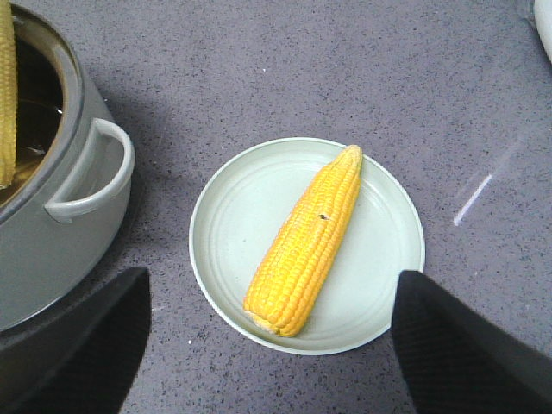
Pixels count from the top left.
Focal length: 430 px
The forward offset of the corn at pixel (291,272) from the gripper's fingertips along the approach axis is 17.3 cm.
The forward offset of the white plate at pixel (247,198) from the gripper's fingertips along the approach axis is 26.4 cm.
